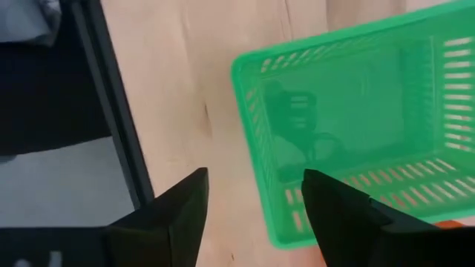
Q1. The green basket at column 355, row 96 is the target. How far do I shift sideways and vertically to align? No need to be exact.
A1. 75mm to the right / 21mm up

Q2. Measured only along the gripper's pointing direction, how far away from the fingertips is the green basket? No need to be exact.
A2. 77mm

